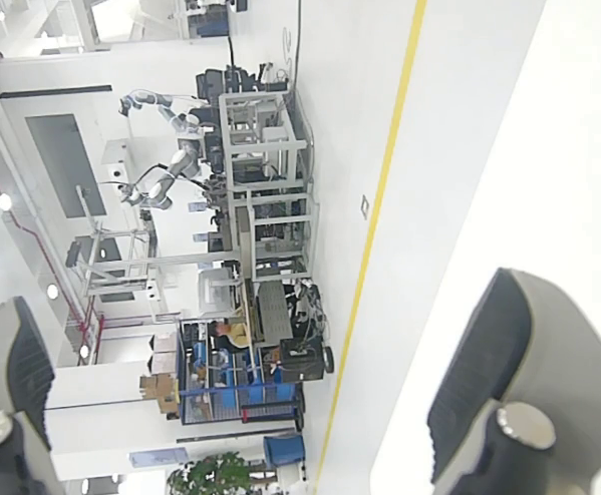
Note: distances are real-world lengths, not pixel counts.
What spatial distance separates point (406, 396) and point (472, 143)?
1.326m

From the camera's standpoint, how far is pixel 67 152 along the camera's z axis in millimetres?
6096

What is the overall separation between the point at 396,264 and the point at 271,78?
10.935ft

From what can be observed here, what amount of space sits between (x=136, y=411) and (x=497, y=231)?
579.3 centimetres

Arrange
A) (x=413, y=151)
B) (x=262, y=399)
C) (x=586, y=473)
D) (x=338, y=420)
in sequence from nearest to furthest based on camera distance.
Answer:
(x=586, y=473) → (x=413, y=151) → (x=338, y=420) → (x=262, y=399)

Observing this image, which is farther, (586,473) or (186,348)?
(186,348)

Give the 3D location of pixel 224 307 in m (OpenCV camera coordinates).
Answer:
(-0.829, 0.638, 4.605)

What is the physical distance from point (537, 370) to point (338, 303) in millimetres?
3636

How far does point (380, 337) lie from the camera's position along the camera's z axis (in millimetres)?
2822

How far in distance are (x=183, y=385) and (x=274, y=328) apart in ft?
5.456

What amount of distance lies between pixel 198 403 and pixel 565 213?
18.099ft

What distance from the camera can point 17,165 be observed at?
18.921ft

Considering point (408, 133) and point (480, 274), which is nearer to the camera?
point (480, 274)

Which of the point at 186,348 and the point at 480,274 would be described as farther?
the point at 186,348

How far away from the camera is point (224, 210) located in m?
4.410

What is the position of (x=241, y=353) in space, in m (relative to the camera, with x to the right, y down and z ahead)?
(-0.725, 1.249, 5.125)

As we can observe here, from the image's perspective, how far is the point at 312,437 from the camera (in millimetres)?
4966

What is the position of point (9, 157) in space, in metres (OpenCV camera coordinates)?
(-3.931, -1.199, 5.589)

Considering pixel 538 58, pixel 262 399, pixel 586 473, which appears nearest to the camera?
pixel 586 473

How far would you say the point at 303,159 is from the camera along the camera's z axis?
4.326 meters

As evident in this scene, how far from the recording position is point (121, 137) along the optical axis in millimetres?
5999

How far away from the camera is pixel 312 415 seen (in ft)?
16.269

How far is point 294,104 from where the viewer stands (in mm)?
4621
